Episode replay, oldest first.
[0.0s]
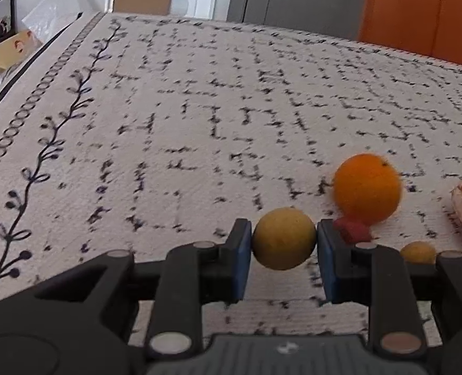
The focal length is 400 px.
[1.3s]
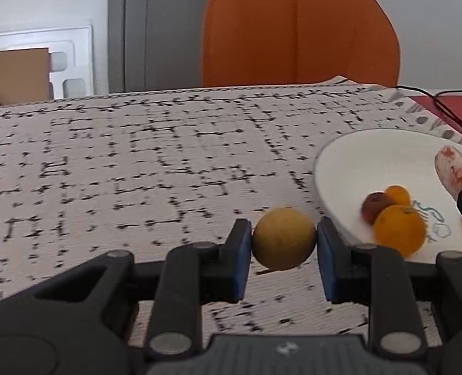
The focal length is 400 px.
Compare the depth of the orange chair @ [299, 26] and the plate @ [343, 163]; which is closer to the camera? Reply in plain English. For the orange chair @ [299, 26] versus the plate @ [343, 163], closer to the camera is the plate.
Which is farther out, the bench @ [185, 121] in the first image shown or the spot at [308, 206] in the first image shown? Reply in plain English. Looking at the bench @ [185, 121] in the first image shown and the spot at [308, 206] in the first image shown, the one further back is the bench @ [185, 121] in the first image shown.
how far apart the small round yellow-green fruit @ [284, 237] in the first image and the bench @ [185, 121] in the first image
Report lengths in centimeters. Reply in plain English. Straight-line distance, the small round yellow-green fruit @ [284, 237] in the first image to the bench @ [185, 121] in the first image: 15.6 cm.
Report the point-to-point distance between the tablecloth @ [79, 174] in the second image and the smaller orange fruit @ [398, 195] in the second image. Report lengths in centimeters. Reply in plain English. The Euclidean distance from the tablecloth @ [79, 174] in the second image to the smaller orange fruit @ [398, 195] in the second image measures 25.8 cm.
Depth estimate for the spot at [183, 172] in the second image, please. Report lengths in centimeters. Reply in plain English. The range from the camera to the spot at [183, 172] in the second image is 33.4 cm.
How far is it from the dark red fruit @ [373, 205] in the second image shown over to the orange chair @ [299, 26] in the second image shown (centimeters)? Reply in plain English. The dark red fruit @ [373, 205] in the second image shown and the orange chair @ [299, 26] in the second image shown sit about 60.9 cm from each other.
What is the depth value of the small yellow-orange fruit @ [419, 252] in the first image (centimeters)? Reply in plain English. The depth of the small yellow-orange fruit @ [419, 252] in the first image is 17.4 cm.
